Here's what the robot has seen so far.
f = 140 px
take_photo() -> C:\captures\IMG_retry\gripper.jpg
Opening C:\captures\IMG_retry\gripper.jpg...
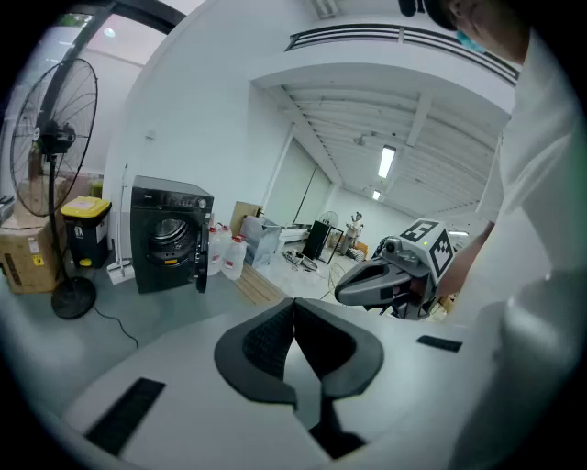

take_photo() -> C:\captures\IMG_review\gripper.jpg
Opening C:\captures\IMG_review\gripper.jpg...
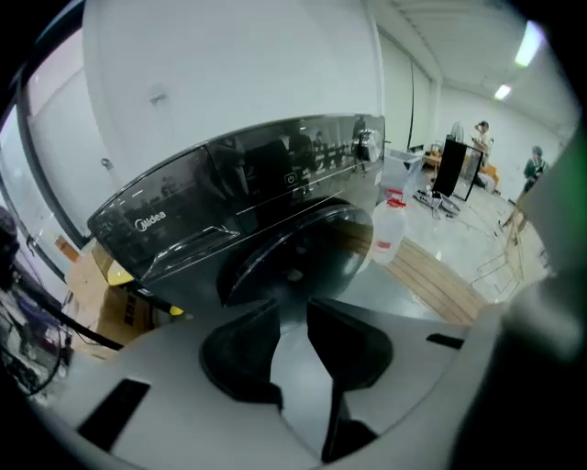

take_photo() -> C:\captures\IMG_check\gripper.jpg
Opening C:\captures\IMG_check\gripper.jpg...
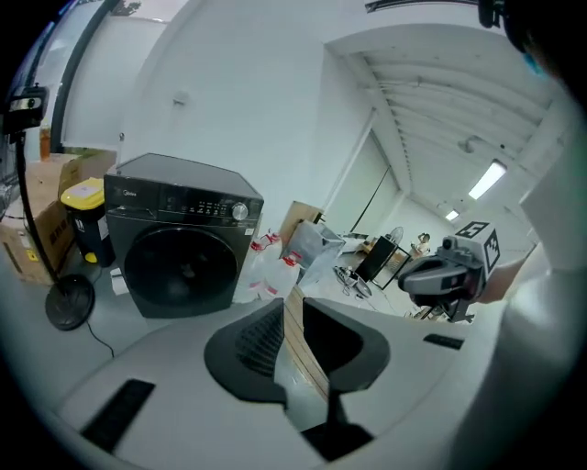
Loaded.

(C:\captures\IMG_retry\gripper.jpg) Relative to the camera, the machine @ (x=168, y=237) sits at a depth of 1.03 m.
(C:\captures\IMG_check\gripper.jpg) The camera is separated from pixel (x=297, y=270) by 1.10 m.
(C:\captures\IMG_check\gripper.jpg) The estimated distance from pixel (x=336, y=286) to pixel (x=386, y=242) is 1.35 m.
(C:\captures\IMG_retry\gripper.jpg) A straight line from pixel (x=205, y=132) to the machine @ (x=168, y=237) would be 1.22 m long.
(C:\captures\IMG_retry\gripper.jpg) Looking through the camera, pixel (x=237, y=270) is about 1.52 m away.
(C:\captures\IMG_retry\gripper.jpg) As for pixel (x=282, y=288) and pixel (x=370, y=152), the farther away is pixel (x=370, y=152).
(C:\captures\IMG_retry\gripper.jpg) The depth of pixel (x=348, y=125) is 1.90 m.
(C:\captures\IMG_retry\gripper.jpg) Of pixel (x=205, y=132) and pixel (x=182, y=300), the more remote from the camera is pixel (x=205, y=132).
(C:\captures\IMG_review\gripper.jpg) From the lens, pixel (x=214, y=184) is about 0.14 m away.
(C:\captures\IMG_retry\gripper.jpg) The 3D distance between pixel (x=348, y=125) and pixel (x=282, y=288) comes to 2.91 m.
